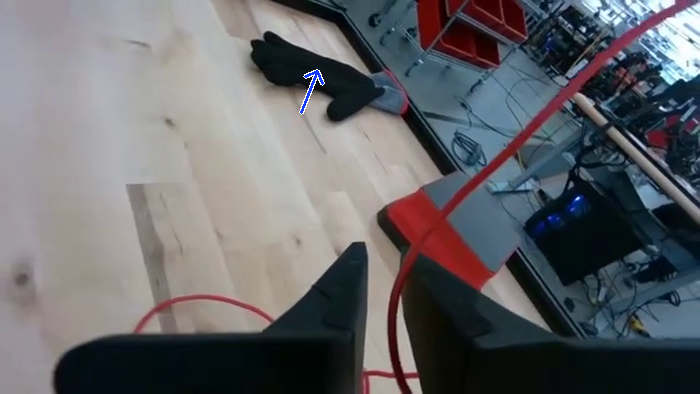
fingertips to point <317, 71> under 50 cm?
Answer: Yes.
